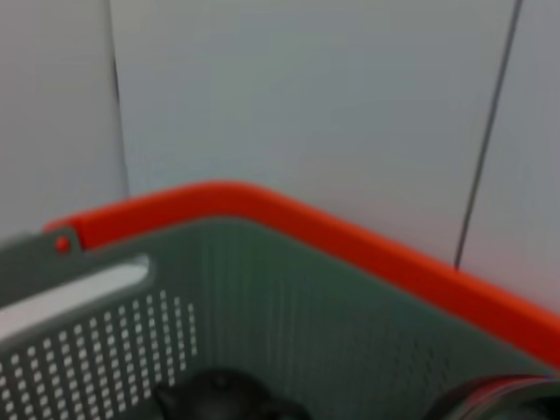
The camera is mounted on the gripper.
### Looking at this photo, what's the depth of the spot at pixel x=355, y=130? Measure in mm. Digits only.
369

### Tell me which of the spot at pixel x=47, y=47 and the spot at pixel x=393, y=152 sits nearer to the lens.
spot at pixel x=393, y=152

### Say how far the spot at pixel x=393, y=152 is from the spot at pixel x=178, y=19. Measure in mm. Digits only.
220

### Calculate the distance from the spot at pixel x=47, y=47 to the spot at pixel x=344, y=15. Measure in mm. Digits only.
291

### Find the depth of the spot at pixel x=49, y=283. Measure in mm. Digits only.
341

